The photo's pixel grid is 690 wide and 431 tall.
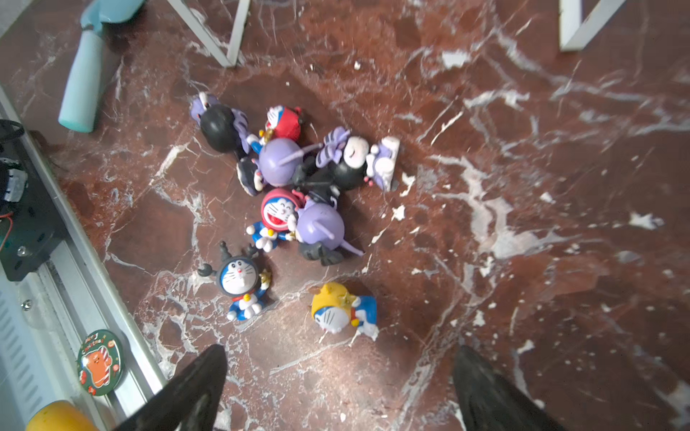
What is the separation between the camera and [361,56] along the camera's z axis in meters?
0.212

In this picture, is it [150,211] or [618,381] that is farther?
[150,211]

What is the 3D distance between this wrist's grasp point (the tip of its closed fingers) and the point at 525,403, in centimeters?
6.0

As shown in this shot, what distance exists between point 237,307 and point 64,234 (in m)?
0.228

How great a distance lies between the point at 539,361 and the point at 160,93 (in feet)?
1.279

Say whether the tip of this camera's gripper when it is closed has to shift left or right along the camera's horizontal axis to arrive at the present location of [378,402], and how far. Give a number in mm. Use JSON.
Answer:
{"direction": "right", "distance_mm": 29}

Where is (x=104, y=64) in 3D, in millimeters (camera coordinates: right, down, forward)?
(-279, -173, 292)

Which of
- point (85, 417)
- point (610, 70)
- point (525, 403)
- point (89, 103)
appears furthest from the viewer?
point (89, 103)

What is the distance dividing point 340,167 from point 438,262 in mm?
91

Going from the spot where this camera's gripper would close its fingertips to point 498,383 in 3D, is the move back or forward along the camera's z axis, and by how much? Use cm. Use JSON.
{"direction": "back", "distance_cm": 2.4}

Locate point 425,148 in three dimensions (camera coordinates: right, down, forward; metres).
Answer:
(0.068, -0.049, 0.185)

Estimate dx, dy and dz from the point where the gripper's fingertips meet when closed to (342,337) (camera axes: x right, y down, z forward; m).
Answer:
(0.005, 0.030, 0.079)

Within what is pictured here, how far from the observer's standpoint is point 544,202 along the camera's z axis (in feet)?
0.525

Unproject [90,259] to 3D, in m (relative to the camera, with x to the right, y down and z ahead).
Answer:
(-0.242, 0.039, 0.240)

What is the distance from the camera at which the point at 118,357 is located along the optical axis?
0.202 meters

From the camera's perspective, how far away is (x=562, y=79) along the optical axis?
0.172m

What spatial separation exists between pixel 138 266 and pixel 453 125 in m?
0.296

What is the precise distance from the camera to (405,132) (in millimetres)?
190

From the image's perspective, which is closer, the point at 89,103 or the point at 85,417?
the point at 85,417

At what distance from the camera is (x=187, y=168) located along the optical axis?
0.234 metres

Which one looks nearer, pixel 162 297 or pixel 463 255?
pixel 463 255

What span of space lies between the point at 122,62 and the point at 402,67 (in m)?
0.321

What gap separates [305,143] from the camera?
21.0cm

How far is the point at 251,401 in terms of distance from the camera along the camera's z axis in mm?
179

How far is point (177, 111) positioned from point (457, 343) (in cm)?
31.5

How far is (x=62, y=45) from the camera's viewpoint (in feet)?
1.046

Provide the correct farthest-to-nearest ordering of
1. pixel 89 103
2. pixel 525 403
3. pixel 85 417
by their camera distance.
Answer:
pixel 89 103 > pixel 85 417 > pixel 525 403
